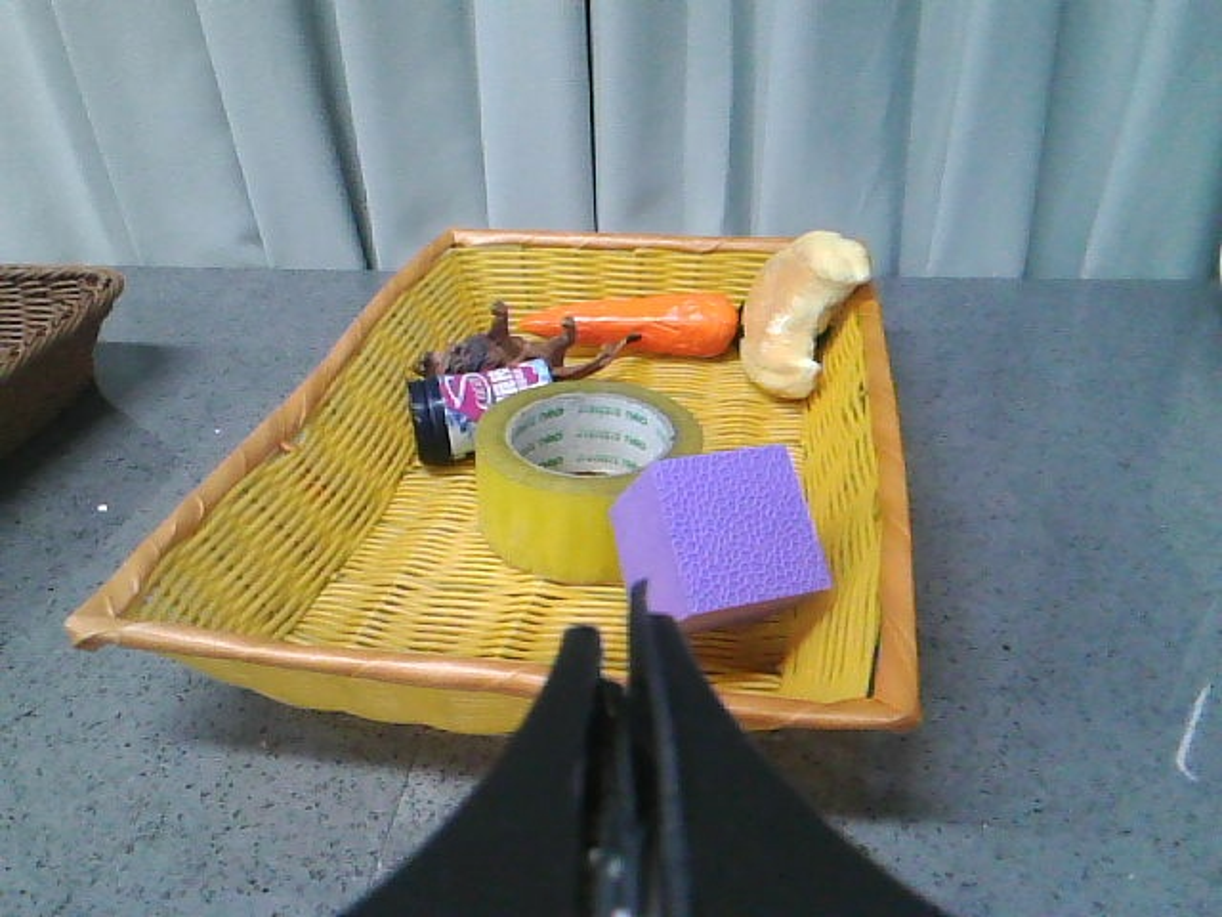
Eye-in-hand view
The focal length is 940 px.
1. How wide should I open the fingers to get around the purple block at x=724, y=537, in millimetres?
82 mm
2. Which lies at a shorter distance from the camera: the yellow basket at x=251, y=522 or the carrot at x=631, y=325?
the yellow basket
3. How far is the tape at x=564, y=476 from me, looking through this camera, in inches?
16.5 in
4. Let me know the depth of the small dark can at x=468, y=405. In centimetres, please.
50.0 cm
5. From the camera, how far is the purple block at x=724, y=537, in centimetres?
35.4 cm
